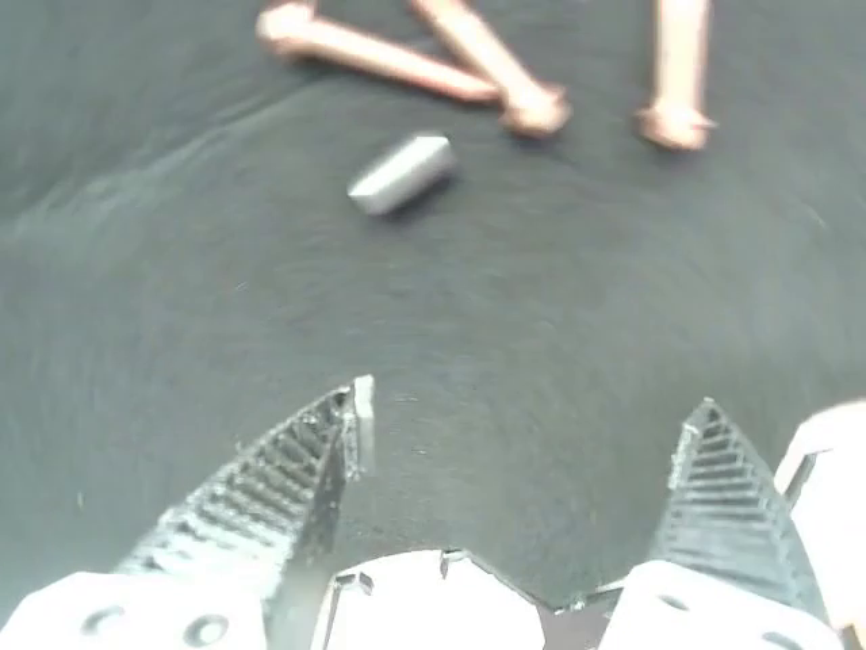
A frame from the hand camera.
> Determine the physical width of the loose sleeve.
I'd estimate 0.018 meters.
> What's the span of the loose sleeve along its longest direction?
My estimate is 0.041 meters.
